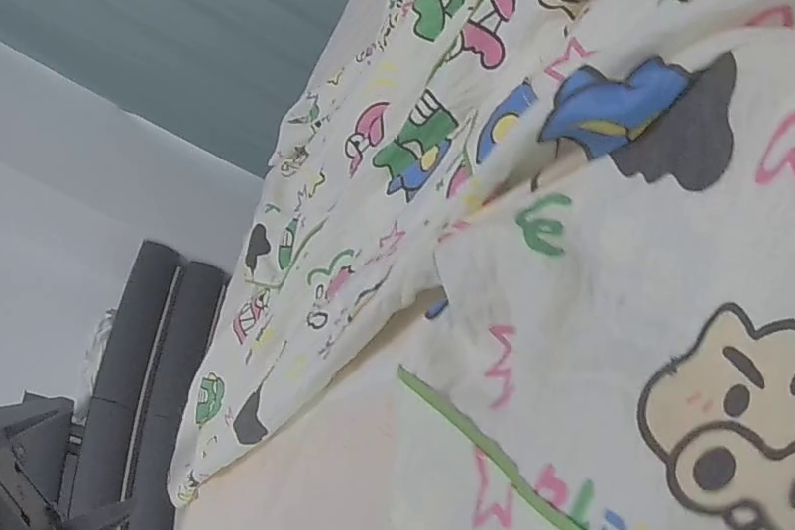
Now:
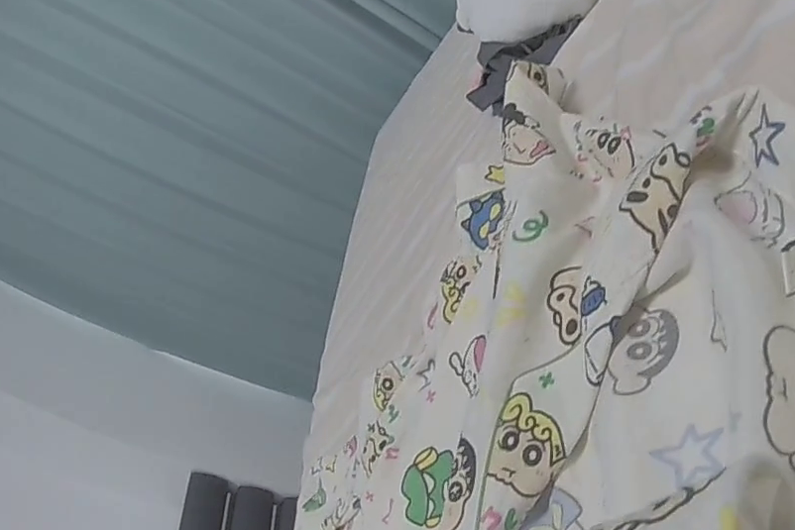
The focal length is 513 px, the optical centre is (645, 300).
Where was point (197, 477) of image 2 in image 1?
[148, 245]
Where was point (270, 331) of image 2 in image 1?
[249, 106]
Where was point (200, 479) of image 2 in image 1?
[151, 249]
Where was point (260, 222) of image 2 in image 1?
out of view
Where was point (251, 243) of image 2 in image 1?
[246, 7]
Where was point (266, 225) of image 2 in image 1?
out of view
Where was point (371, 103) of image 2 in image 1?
out of view
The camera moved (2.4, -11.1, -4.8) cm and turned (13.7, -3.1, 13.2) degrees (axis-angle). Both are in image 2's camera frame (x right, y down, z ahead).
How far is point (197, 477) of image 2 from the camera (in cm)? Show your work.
Same point in image 1: (148, 245)
Lens distortion: too large to triangulate
Depth by eye ≈ 144.7 cm
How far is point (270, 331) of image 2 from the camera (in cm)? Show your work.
Same point in image 1: (249, 106)
Lens distortion: too large to triangulate
Depth by eye ≈ 182.0 cm
